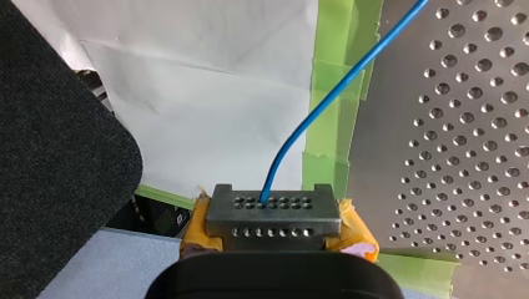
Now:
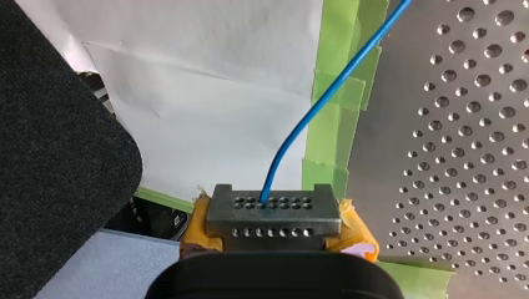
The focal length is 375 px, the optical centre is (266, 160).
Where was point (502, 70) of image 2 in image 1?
[503, 54]
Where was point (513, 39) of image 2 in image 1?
[514, 21]
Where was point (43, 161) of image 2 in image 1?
[42, 160]
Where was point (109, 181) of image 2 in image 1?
[109, 179]
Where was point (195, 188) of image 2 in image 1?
[195, 188]
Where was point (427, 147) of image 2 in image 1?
[428, 136]
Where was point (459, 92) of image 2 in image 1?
[460, 78]
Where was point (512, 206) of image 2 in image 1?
[515, 193]
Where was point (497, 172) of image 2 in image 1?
[500, 159]
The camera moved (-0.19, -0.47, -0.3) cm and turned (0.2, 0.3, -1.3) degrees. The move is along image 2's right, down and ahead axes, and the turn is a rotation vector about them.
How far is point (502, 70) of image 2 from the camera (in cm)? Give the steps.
In image 1: (503, 54)
Lens distortion: small
Without the rotation = (503, 54) rotated by (-0.2, -0.3, 1.3) degrees = (502, 61)
Disparity in y = 61 - 70 = -9 px, too small to triangulate
Depth by eye ≈ 23.3 cm
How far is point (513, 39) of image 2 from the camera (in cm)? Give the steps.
In image 1: (514, 21)
Lens distortion: small
Without the rotation = (514, 21) rotated by (-0.2, -0.3, 1.3) degrees = (514, 29)
Disparity in y = 29 - 39 = -10 px
Pixels from centre = 29 - 160 = -131 px
Depth = (focal length × move down - pixels from centre × move ahead) / disparity = (375 × (-0.47) - (-131) × (-0.3)) / (-10) = (-176.25 - 39.3) / (-10) = -215.55 / (-10) = 21.6 cm
